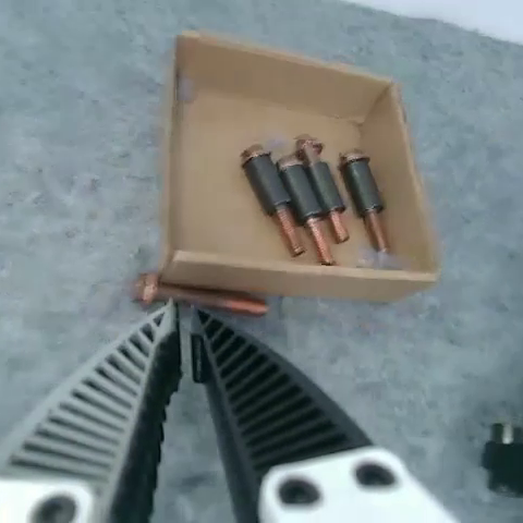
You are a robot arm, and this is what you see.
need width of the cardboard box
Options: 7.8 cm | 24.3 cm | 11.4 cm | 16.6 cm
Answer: 16.6 cm
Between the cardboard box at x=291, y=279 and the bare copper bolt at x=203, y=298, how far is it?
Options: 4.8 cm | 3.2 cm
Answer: 4.8 cm
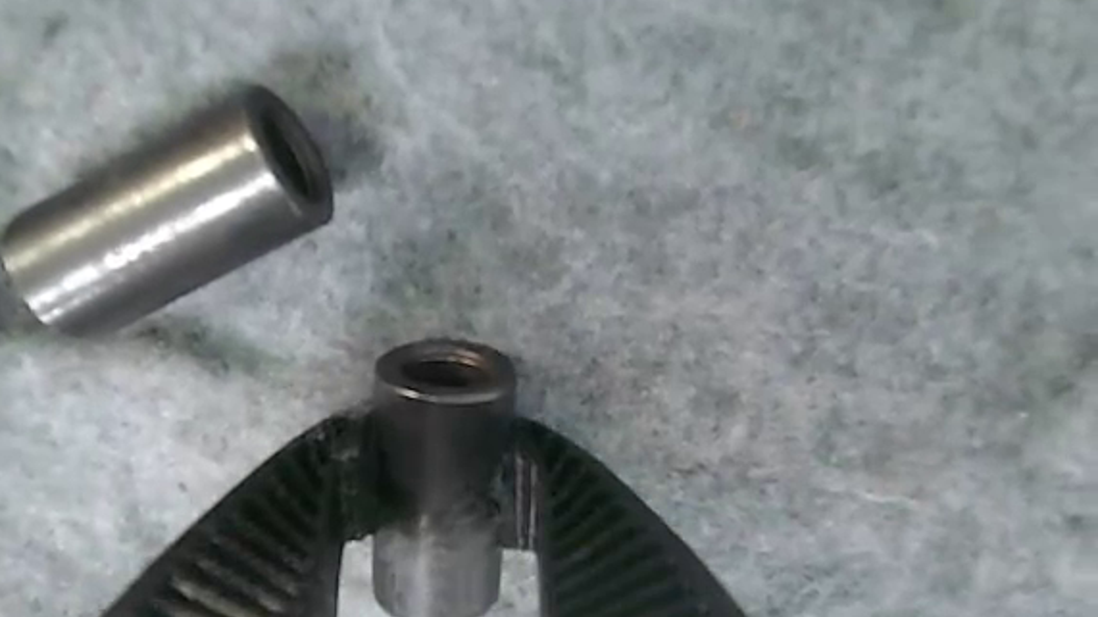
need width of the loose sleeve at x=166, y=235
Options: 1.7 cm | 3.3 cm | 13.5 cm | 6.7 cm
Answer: 1.7 cm
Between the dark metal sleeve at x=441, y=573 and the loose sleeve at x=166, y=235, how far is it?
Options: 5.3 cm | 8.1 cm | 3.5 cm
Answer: 5.3 cm
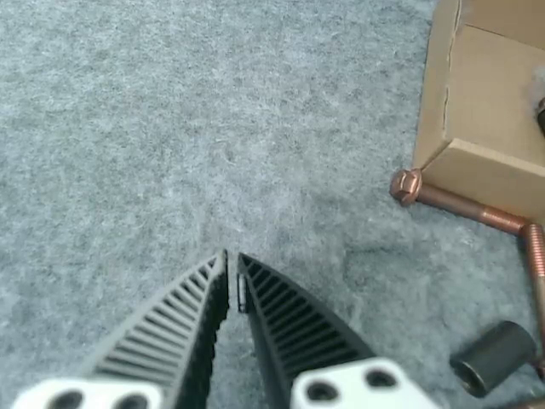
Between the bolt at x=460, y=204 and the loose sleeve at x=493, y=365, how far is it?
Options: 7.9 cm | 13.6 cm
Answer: 7.9 cm
